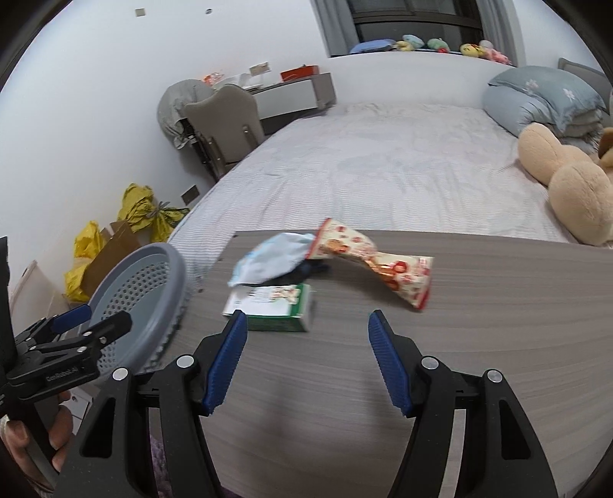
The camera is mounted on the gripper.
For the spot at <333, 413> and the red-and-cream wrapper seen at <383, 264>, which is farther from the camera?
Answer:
The red-and-cream wrapper seen at <383, 264>.
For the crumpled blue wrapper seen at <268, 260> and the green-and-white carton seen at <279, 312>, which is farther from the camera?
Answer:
The crumpled blue wrapper.
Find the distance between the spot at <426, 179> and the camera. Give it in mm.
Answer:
About 510 millimeters.
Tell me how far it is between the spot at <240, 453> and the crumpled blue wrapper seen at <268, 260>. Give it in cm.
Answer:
About 18.3 centimeters.
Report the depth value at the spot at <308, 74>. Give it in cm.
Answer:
About 113.0 centimeters.
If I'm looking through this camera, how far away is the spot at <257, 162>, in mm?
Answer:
About 835 millimeters.
